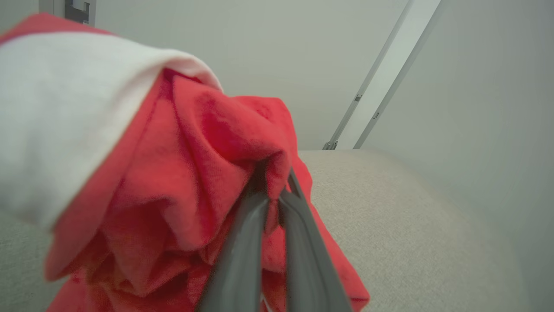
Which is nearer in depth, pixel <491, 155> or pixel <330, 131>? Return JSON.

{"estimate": "pixel <491, 155>"}

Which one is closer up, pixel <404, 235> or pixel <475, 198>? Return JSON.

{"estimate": "pixel <404, 235>"}

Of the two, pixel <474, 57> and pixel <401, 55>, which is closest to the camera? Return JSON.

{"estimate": "pixel <474, 57>"}

